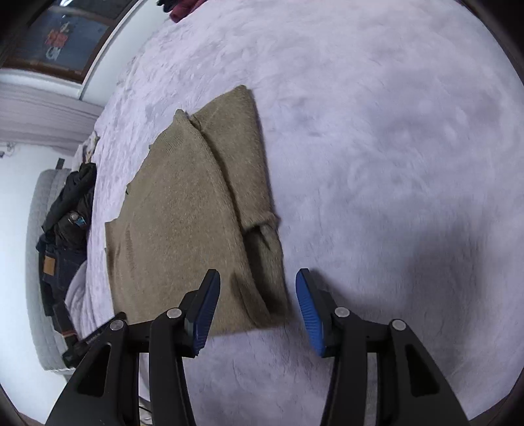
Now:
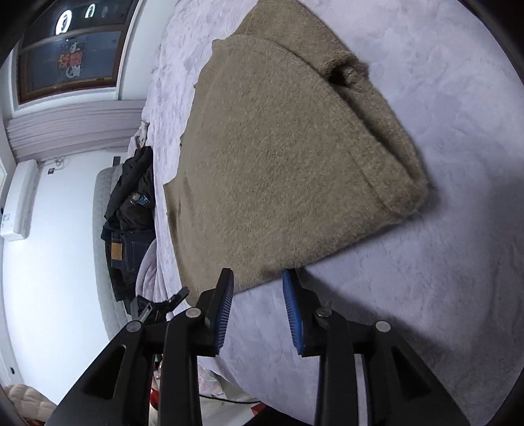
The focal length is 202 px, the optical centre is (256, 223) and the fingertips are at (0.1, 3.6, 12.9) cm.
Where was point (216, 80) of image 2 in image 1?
[169, 160]
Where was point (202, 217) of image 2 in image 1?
[141, 276]
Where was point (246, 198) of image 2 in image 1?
[177, 281]
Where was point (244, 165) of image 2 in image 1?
[180, 258]
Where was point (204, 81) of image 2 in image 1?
[159, 149]
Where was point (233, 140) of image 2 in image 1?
[174, 234]
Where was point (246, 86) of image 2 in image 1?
[190, 190]
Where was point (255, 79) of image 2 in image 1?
[197, 191]
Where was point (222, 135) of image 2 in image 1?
[165, 222]
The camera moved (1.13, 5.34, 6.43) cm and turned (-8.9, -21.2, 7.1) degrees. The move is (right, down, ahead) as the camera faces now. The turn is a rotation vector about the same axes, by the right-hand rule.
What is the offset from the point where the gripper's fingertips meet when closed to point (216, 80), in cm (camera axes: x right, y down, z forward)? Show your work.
Match in image 1: (169, 160)
Lens distortion: too large to triangulate
Depth by eye ≈ 17.8 cm
Right of the camera ≈ -4.4 cm
Down from the camera ≈ -15.8 cm
From the fingertips = (right, down, depth) − fingertips = (-4.4, -15.8, 17.8) − (0.1, 3.6, 12.9) = (-4.5, -19.4, 4.9) cm
Between the fingers? no
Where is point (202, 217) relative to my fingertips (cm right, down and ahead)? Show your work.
Match in image 1: (141, 276)
Lens distortion: too large to triangulate
Depth by eye ≈ 23.1 cm
Right of the camera ≈ -6.4 cm
Down from the camera ≈ -0.8 cm
From the fingertips = (right, down, depth) − fingertips = (-6.4, -0.8, 23.1) − (0.1, 3.6, 12.9) = (-6.5, -4.4, 10.2) cm
Between the fingers? no
